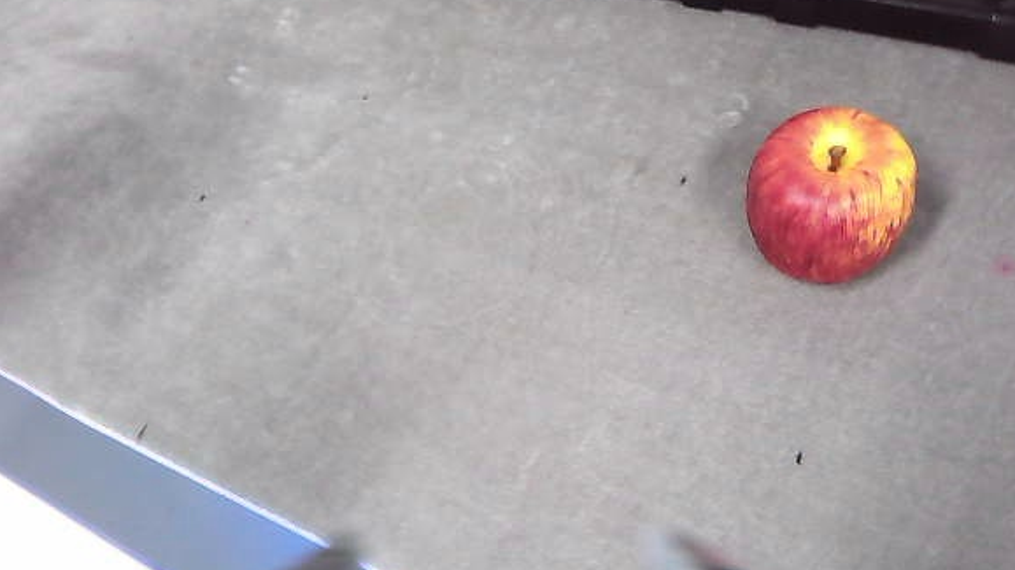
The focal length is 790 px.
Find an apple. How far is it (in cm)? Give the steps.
Location: (835, 174)
Endpoints: (830, 107), (830, 281)
Size in the image = 281 - 107 = 174 px
Actual size ≈ 7.5 cm
Distance = focal length * actual size / size in the image = 790 * 7.5 / 174 = 34.1 cm
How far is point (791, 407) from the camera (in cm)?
36.5
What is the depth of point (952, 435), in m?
0.343
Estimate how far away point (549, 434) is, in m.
0.388
